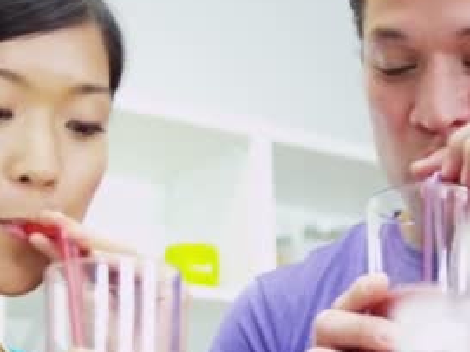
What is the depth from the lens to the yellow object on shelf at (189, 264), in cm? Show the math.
Edges: (164, 258), (219, 258)
True span parallel to the image plane ≈ 12.3 cm
Span in pixels = 219 − 164 = 55 px
Focal length ≈ 920 px
Depth = focal length × true span ÷ span in pixels = 920 × 12.3 ÷ 55 = 205.7 cm
